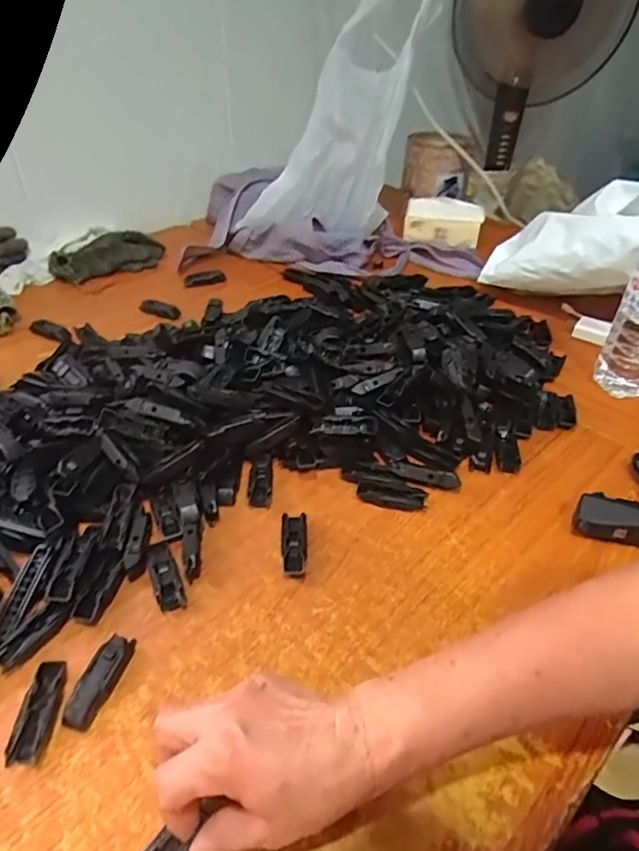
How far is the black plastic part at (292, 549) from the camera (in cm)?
49.2
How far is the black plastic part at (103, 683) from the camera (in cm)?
39.6
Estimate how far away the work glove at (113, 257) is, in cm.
89.2
